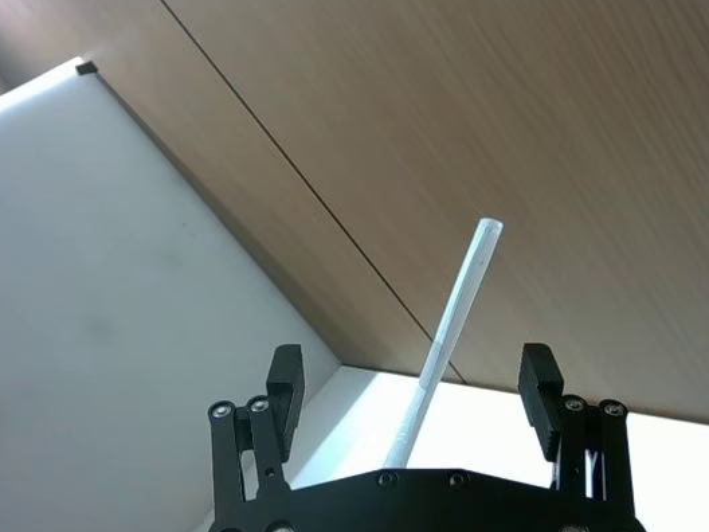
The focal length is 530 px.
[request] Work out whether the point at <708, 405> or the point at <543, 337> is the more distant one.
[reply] the point at <543, 337>
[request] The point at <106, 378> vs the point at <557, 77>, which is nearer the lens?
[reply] the point at <557, 77>
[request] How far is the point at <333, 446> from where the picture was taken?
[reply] 31 in
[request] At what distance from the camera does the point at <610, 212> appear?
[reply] 14 in
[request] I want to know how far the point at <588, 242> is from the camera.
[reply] 15 in
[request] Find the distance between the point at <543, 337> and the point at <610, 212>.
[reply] 7 in
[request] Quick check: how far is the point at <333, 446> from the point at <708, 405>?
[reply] 20 in
